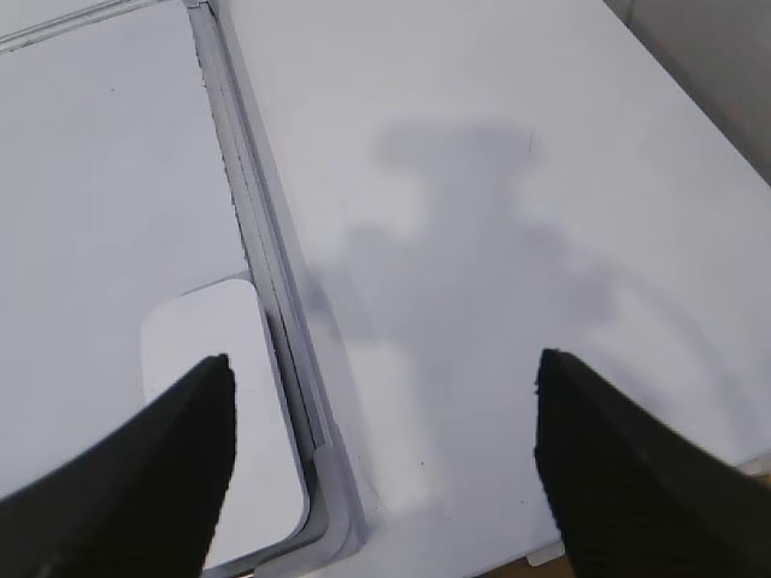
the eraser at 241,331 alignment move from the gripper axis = left 7 cm and down 9 cm
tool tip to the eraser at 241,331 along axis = 18 cm
